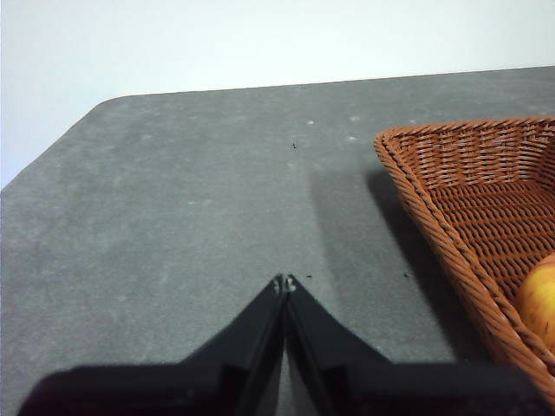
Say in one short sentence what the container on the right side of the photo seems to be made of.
It seems to be made of woven brown wicker.

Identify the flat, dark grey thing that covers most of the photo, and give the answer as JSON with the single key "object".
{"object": "tabletop"}

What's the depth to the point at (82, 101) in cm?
71.6 centimetres

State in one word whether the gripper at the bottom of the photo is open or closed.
Closed

